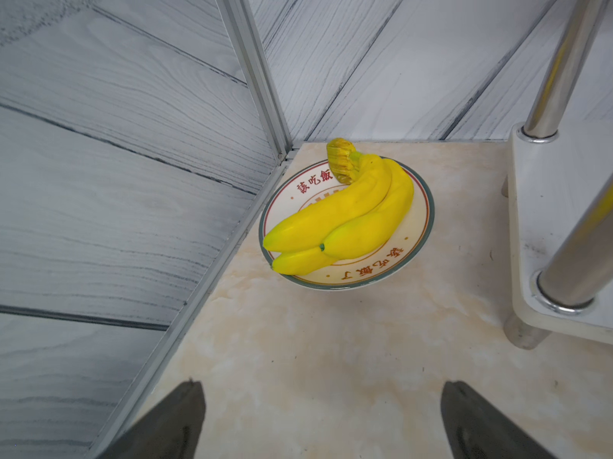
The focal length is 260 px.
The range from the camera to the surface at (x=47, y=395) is 0.237 metres.
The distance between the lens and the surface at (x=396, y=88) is 0.364 metres.
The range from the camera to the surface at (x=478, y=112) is 0.341 metres.
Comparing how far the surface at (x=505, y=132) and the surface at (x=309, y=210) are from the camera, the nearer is the surface at (x=309, y=210).
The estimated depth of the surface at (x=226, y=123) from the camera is 0.391 metres.
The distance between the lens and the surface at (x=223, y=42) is 0.370 metres.
